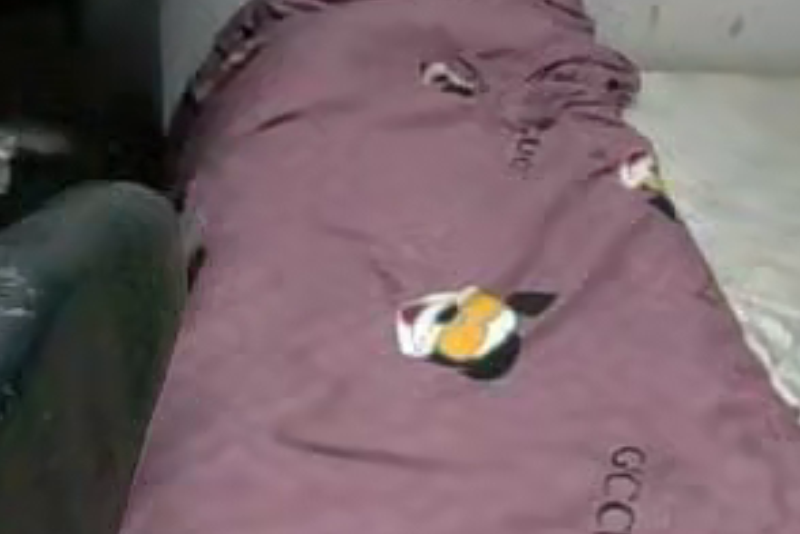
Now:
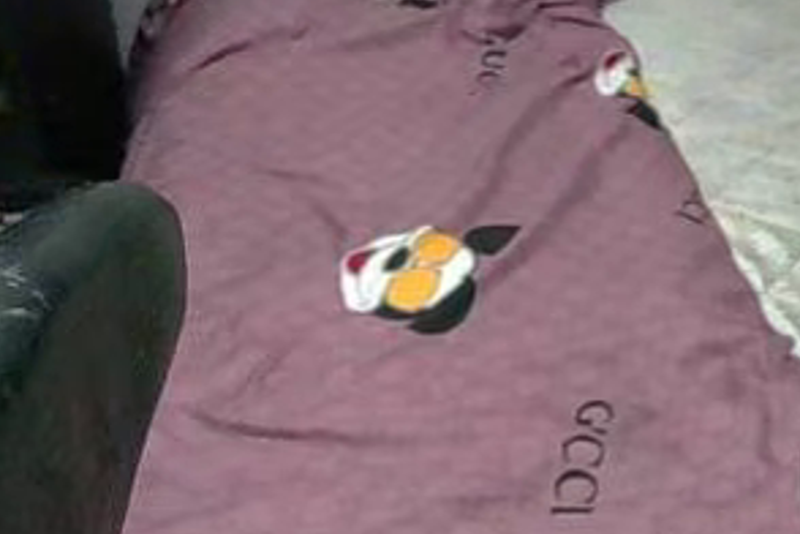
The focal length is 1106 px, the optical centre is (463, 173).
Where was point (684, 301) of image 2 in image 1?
[703, 369]
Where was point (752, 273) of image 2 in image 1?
[762, 353]
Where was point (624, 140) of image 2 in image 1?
[647, 227]
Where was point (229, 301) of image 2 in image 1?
[295, 339]
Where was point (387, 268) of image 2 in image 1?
[438, 321]
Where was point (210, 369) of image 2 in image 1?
[282, 395]
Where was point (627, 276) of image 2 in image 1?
[653, 344]
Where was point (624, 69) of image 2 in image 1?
[645, 165]
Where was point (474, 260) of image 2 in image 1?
[517, 320]
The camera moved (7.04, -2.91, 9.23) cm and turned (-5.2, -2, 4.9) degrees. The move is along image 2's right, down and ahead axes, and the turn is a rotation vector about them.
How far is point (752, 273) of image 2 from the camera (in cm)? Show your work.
In image 1: (762, 353)
Lens distortion: small
Corrected for the turn = (762, 353) rotated by (5.2, 2, -4.9) degrees = (811, 225)
Disparity in x = 811 − 752 = 59 px
Pixels from centre = 811 − 463 = 348 px
Depth = (focal length × move right − pixels from centre × move ahead) / disparity = (1106 × 7.04 − 348 × 9.23) / 59 = (7786.24 − 3212.04) / 59 = 4574.2 / 59 = 77.5 cm
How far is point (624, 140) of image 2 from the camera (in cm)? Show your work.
In image 1: (647, 227)
Lens distortion: small
Corrected for the turn = (647, 227) rotated by (5.2, 2, -4.9) degrees = (687, 109)
Disparity in x = 687 − 624 = 63 px
Pixels from centre = 687 − 463 = 224 px
Depth = (focal length × move right − pixels from centre × move ahead) / disparity = (1106 × 7.04 − 224 × 9.23) / 63 = (7786.24 − 2067.52) / 63 = 5718.72 / 63 = 90.8 cm
